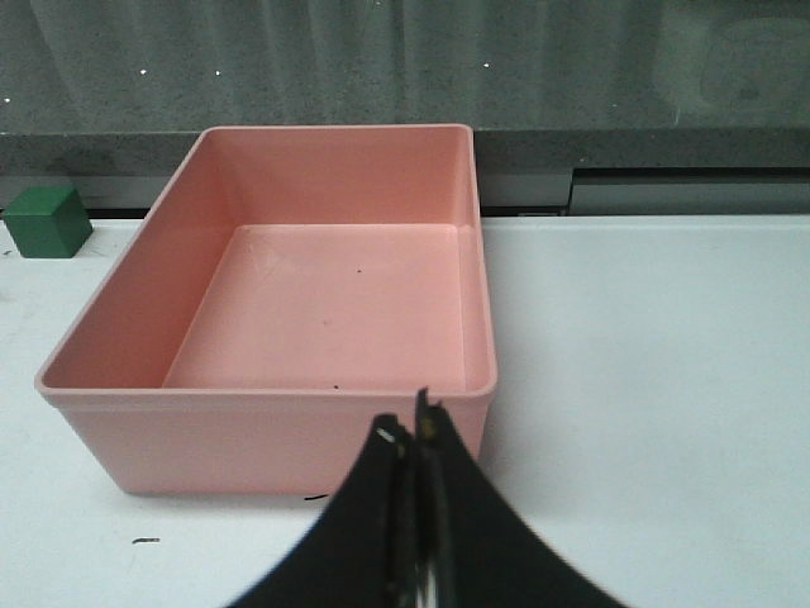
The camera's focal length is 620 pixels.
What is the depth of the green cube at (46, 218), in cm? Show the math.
Actual span ≈ 7.4 cm
Edge pixels: (31, 187), (66, 258)
Span in the image = √((66 − 31)² + (258 − 187)²) = 79 px
Distance = focal length × actual span / span in the image = 620 × 7.4 / 79 = 58.1 cm
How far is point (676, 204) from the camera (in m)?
0.610
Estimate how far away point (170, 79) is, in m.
0.682
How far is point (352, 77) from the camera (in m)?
0.671
